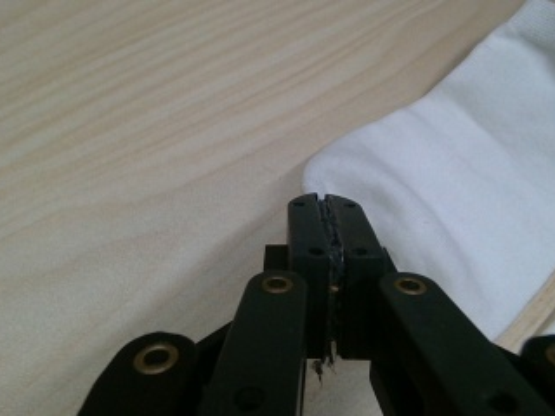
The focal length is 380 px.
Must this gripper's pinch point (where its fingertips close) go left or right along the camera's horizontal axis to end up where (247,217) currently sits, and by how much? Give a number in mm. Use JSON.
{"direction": "left", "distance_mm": 23}

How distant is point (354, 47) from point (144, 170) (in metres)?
0.107

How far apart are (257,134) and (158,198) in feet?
0.142

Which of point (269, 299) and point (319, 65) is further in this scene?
point (319, 65)

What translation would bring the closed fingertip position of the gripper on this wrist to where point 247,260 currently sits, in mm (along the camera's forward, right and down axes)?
(8, -23, 9)

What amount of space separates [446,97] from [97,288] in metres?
0.152

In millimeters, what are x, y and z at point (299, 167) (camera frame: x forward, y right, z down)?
(136, 8, -15)

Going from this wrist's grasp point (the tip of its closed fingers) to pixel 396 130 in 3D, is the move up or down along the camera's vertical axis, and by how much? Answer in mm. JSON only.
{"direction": "up", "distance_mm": 37}

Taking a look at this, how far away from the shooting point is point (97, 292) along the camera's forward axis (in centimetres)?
11.3

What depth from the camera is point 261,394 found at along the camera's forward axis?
5.0cm

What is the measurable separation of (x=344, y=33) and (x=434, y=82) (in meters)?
0.047

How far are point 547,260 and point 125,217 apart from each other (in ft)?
0.458

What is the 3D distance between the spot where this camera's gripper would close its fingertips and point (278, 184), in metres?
0.029

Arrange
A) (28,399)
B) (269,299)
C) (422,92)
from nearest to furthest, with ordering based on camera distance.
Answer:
(269,299)
(28,399)
(422,92)

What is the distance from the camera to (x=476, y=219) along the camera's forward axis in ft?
0.408

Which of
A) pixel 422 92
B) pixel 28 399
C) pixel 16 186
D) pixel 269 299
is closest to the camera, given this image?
pixel 269 299

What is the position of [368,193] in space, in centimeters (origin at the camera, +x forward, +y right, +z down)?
(12.1, 2.9, -0.5)

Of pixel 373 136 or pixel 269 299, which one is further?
pixel 373 136

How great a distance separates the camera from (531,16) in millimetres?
169

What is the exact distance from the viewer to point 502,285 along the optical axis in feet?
0.362

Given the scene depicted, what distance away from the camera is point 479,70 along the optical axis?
0.163 m

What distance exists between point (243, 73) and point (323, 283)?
10.7cm

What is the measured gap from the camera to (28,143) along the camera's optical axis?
0.431 ft

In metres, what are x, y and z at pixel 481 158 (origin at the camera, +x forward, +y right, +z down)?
(0.143, 0.079, -0.019)

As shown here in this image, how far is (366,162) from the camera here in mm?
127

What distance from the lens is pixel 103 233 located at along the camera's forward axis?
0.120m

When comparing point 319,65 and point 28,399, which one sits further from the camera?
point 319,65
